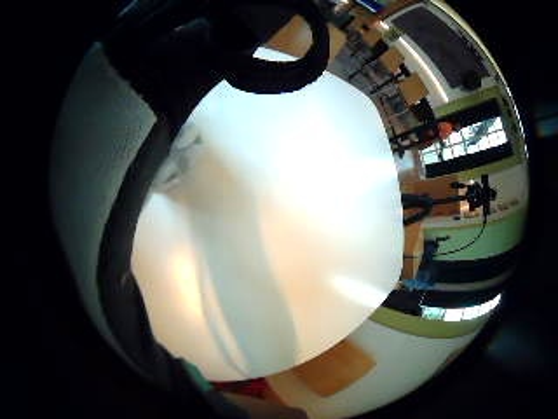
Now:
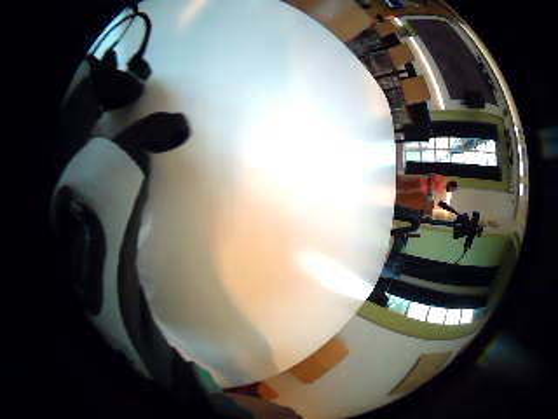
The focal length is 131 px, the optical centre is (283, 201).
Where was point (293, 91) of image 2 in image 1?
[262, 110]
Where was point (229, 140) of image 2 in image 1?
[233, 130]
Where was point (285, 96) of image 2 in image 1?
[258, 113]
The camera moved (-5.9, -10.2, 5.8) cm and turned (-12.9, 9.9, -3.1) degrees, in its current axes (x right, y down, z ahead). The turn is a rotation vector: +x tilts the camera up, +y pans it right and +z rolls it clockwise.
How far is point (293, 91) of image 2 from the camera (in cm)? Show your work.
In image 1: (262, 110)
Lens distortion: too large to triangulate
Depth ≈ 7.8 cm
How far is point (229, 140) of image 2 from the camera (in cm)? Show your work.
In image 1: (233, 130)
Lens distortion: too large to triangulate
Depth ≈ 6.3 cm
